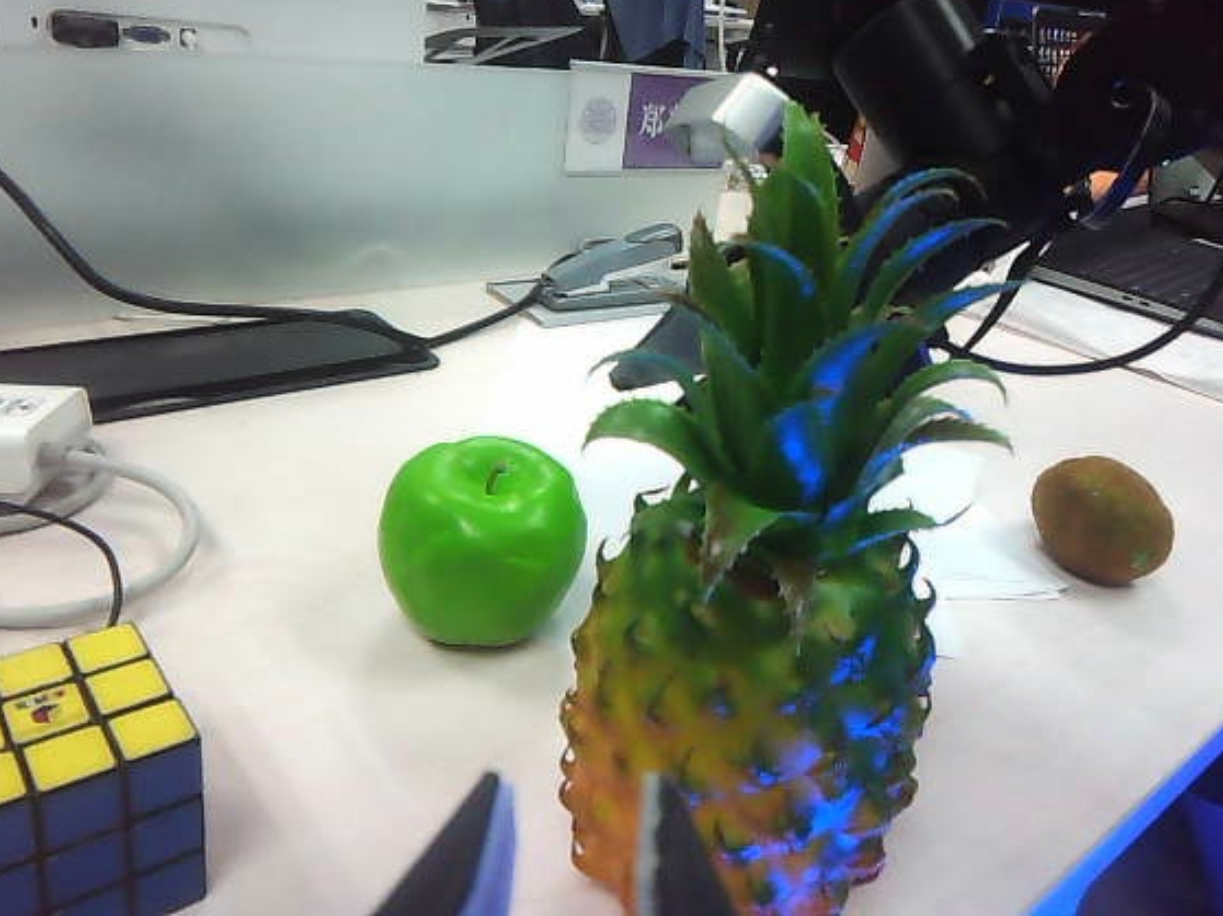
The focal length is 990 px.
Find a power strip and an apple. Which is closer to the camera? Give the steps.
Power strip: pixel (14, 432), depth ≈ 40.9 cm
Apple: pixel (483, 527), depth ≈ 35.9 cm
Compare the depths: 35.9 < 40.9
Closer: apple
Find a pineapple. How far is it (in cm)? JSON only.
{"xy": [755, 643], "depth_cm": 23.8}
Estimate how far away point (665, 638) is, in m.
0.24
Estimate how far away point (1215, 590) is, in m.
0.50
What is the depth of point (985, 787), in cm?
35.6
